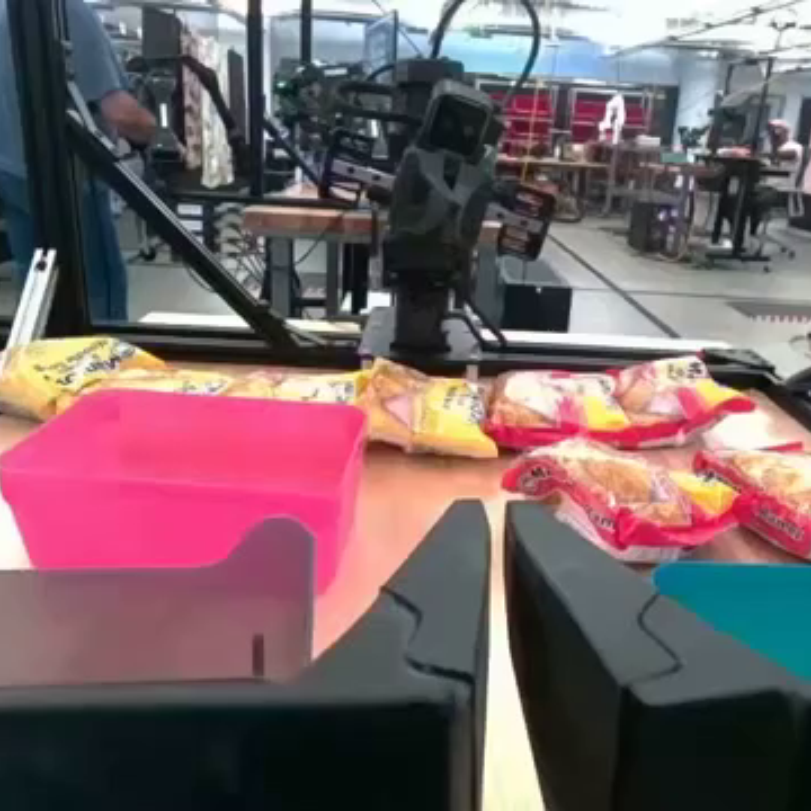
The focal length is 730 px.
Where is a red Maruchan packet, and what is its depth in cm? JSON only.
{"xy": [636, 505], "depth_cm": 42.8}
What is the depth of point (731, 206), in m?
5.42
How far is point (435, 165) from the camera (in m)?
0.55
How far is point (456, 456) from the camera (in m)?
0.57
